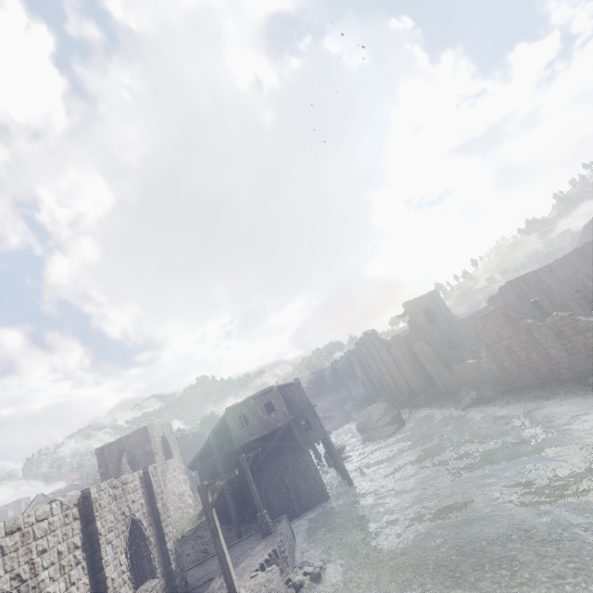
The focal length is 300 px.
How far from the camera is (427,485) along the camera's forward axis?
1992 centimetres

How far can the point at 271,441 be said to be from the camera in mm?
25859

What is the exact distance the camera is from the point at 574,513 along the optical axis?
11.5m

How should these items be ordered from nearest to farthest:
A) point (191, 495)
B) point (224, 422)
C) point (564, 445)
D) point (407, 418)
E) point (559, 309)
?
point (564, 445) → point (224, 422) → point (559, 309) → point (191, 495) → point (407, 418)

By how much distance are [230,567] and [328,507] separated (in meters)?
16.3

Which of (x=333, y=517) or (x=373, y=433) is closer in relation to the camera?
(x=333, y=517)

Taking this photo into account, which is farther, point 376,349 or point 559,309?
point 376,349

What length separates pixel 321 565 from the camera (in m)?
14.7

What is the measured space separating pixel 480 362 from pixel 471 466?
1380cm

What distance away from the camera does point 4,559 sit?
345 inches

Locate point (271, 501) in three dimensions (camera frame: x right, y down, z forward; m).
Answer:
(-2.07, 16.68, 24.09)

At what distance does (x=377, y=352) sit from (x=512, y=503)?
1602 inches

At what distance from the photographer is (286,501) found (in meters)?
24.1

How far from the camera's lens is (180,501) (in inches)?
1293

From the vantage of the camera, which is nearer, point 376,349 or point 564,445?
point 564,445

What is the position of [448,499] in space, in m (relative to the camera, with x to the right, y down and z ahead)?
(8.57, 11.44, 16.67)

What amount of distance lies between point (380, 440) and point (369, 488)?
15.1m

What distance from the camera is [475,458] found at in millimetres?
20422

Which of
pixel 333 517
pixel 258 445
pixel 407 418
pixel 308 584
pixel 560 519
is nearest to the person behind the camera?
pixel 560 519

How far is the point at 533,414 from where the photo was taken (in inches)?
851

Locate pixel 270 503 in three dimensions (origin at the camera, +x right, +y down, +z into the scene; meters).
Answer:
(-2.14, 16.80, 24.05)

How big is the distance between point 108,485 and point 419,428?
31524 millimetres

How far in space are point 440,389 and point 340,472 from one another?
19.9 m
